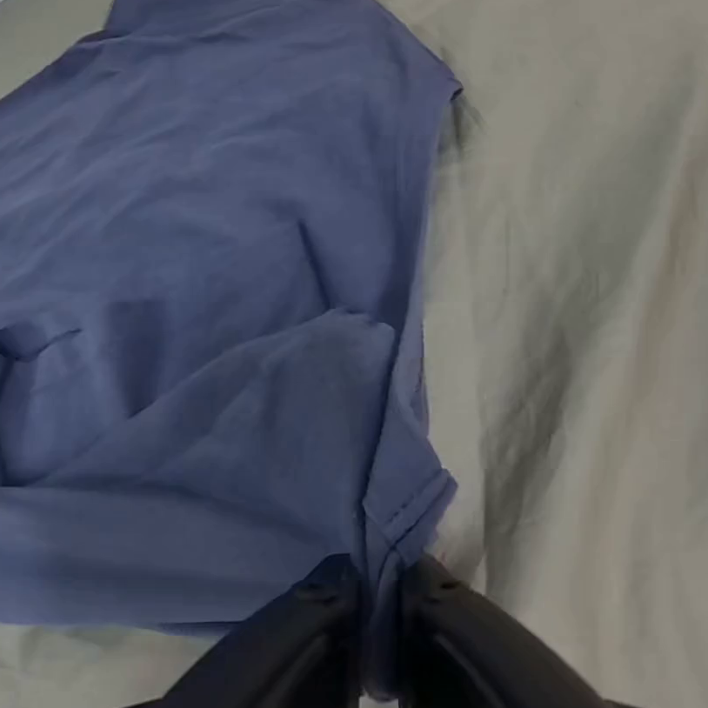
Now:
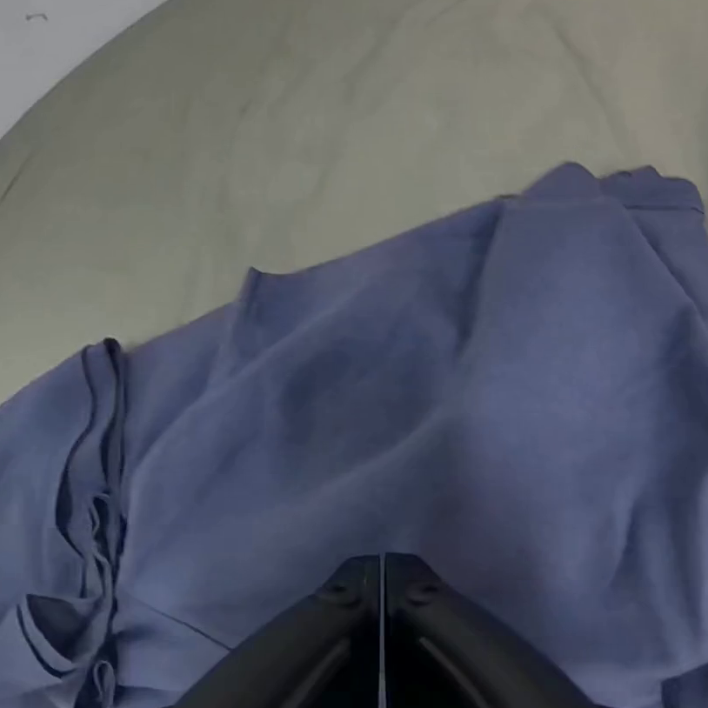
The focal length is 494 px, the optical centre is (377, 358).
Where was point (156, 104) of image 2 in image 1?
[35, 74]
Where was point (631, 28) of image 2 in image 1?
[533, 57]
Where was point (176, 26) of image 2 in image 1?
out of view
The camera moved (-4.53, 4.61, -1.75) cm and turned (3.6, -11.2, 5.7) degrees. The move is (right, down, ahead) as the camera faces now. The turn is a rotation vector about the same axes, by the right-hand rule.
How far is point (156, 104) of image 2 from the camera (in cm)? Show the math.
In image 1: (35, 74)
Lens distortion: too large to triangulate
Depth by eye ~ 43.2 cm
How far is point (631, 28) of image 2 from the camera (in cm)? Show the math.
In image 1: (533, 57)
Lens distortion: too large to triangulate
Depth by eye ~ 23.3 cm
